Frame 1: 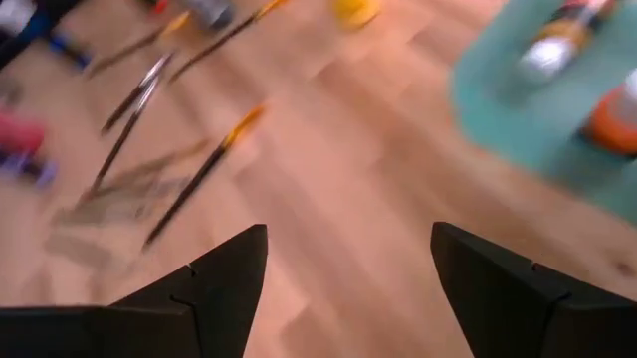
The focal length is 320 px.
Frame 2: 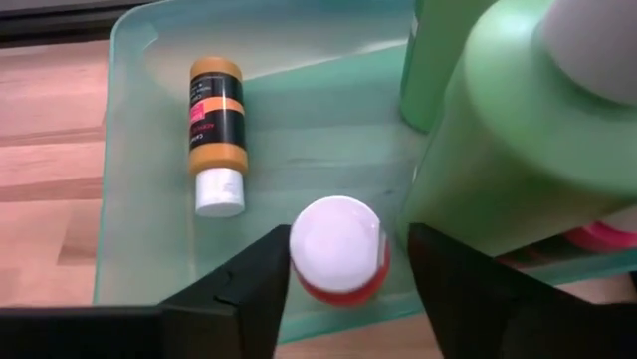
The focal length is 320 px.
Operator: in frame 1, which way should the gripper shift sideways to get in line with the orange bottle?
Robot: right
